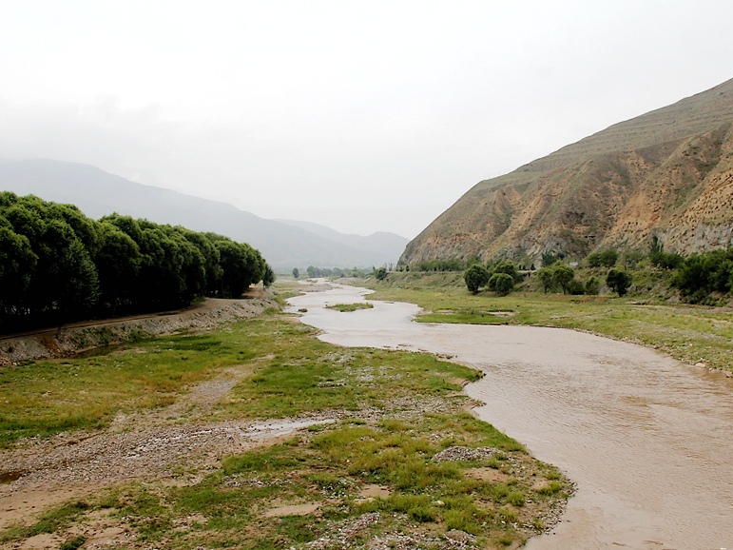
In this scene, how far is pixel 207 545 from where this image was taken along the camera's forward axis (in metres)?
10.1

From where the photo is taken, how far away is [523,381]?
2895 cm

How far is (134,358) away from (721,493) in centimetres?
3444

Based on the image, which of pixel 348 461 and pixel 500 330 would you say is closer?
pixel 348 461

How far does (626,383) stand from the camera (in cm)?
2779

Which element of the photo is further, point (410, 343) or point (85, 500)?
point (410, 343)

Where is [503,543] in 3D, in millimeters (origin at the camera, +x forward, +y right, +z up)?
(10589, 3222, -6338)

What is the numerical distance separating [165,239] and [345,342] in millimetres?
27124

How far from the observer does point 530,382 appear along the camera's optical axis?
28647 millimetres

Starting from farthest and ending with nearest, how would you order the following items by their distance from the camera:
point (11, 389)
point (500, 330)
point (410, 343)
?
point (500, 330), point (410, 343), point (11, 389)

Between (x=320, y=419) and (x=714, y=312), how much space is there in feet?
189

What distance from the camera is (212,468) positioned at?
1467 centimetres

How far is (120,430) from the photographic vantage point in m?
19.0

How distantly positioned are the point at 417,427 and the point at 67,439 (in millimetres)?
14192

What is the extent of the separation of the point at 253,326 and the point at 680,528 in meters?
50.4

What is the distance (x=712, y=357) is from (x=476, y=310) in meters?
44.3

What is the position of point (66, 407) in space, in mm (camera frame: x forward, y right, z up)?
(21215, -14390, -6364)

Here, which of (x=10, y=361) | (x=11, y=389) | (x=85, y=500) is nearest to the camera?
(x=85, y=500)

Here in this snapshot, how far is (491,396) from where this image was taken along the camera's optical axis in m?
25.3

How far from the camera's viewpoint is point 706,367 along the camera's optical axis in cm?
3152

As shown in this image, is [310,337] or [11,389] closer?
[11,389]

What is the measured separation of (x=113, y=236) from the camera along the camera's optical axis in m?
45.0

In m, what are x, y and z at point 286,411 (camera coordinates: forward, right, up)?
(21.75, -3.90, -6.67)
